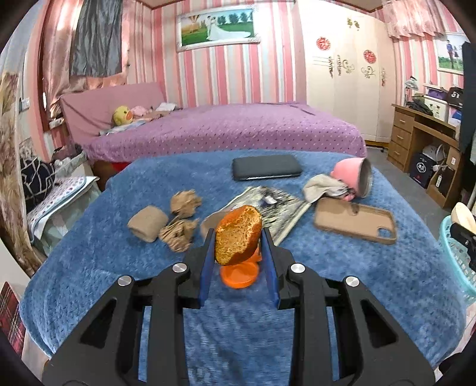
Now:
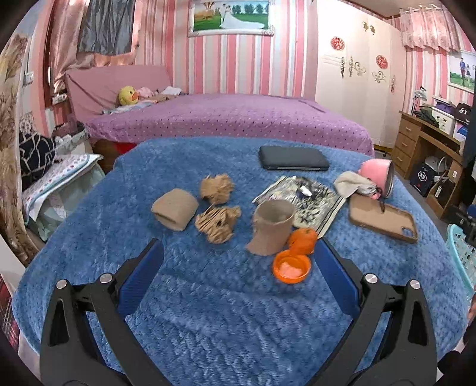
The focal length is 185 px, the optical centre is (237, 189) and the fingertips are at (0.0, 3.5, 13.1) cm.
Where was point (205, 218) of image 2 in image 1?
[166, 230]
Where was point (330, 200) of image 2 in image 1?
[291, 207]
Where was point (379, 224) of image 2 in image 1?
[349, 226]
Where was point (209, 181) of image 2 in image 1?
[177, 197]
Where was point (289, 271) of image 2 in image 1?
[237, 277]
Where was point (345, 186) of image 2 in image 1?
[315, 190]
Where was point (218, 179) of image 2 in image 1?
[184, 195]
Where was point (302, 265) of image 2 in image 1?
[251, 271]
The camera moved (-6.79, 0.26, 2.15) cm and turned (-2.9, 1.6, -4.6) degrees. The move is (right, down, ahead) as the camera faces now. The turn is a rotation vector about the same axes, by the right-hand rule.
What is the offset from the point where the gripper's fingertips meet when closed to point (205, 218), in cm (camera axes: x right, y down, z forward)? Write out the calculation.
Match in image 1: (166, 230)
Lens distortion: too large to triangulate
Estimated depth ~ 20.8 cm
Right of the camera ~ -3.8 cm
Down from the camera ~ 3.4 cm
Offset = (right, down, depth) - fingertips = (-3.8, 3.4, 20.8) - (0.0, 3.5, 13.1) = (-3.8, -0.1, 7.7) cm
If I closed now, would that point be between the fingertips? no
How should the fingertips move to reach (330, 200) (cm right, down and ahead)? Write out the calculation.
Match in image 1: (291, 207)
Lens distortion: too large to triangulate
Estimated depth ~ 25.2 cm
Right of the camera ~ 13.9 cm
Down from the camera ~ 1.8 cm
Offset = (right, down, depth) - fingertips = (13.9, 1.8, 25.2) - (0.0, 3.5, 13.1) = (13.9, -1.7, 12.1) cm
If I closed now, would that point be between the fingertips? no
